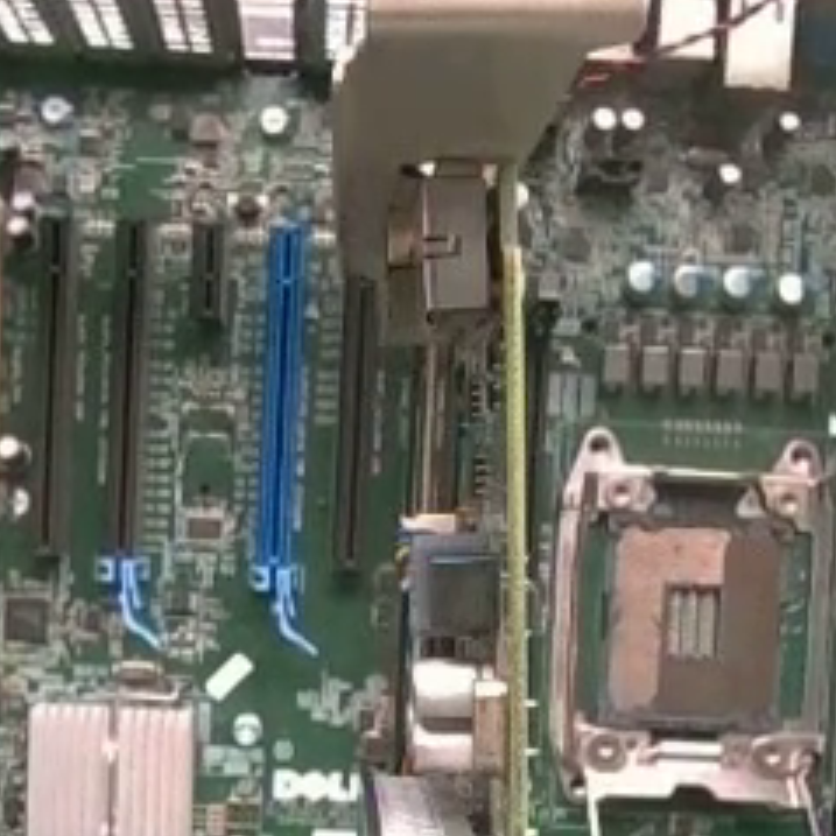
lens-to-motherboard at x=194, y=515 distance:
37.7 cm
the CPU socket width estimate:
7.7 cm
distance from the CPU socket at x=690, y=568 to the motherboard at x=194, y=515:
13.7 cm
